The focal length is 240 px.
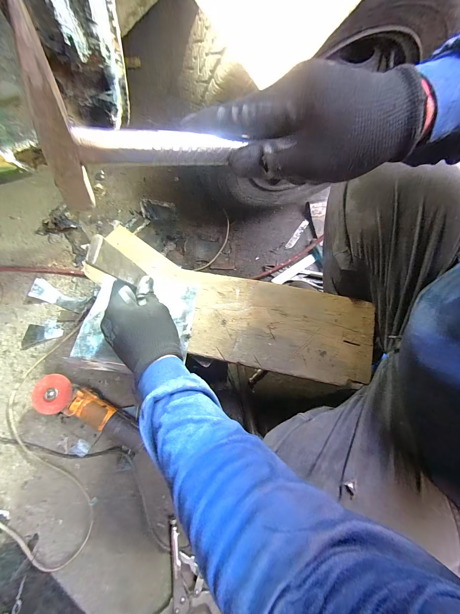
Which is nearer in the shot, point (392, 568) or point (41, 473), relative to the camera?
point (392, 568)

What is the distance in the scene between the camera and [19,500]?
58.7 centimetres

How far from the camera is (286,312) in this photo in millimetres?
439

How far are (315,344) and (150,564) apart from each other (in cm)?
64.9

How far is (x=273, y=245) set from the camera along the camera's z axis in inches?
31.67

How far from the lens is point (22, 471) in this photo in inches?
23.77

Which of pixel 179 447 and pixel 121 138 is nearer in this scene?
pixel 121 138

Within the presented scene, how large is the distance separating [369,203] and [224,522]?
41.4 centimetres

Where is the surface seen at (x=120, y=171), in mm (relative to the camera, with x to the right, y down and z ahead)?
(-375, -465, 833)

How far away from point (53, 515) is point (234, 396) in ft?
1.684

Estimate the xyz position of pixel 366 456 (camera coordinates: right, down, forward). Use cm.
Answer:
(15.7, 17.2, 27.9)

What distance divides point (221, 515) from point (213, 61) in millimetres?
516

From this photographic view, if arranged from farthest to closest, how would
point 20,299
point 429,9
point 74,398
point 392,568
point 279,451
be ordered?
1. point 20,299
2. point 74,398
3. point 429,9
4. point 279,451
5. point 392,568

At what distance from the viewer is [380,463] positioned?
273 millimetres

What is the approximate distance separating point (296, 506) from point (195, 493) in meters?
0.080

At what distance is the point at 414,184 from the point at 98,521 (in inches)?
36.52

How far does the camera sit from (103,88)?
1.003ft

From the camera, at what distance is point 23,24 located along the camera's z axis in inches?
4.69

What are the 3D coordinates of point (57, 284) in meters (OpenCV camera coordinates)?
(-0.507, -0.066, 0.716)

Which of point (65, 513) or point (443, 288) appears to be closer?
point (443, 288)

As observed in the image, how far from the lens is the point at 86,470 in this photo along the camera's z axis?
1.983ft

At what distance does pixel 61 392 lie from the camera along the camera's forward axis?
0.573 metres

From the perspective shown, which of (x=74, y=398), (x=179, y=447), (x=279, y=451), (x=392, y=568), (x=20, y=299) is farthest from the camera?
(x=20, y=299)
